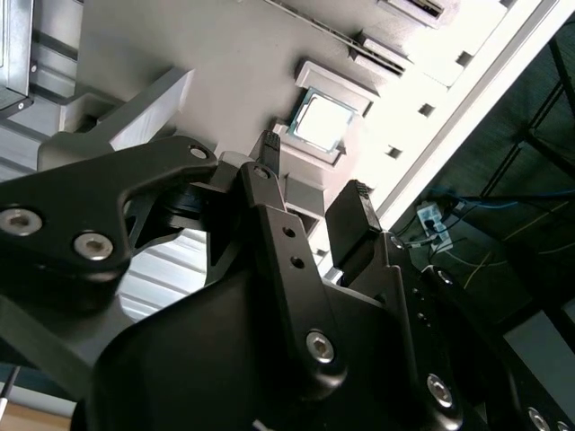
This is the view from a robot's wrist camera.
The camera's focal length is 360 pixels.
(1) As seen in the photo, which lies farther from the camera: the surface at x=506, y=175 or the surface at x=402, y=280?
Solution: the surface at x=506, y=175
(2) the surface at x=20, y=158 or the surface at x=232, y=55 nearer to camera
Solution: the surface at x=232, y=55
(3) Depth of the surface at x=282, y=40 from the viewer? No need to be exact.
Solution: 23 cm
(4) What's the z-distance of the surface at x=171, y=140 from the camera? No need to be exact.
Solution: 11 cm
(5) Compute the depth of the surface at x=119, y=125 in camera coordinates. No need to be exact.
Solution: 16 cm
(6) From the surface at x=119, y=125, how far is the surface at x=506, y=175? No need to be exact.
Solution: 133 cm
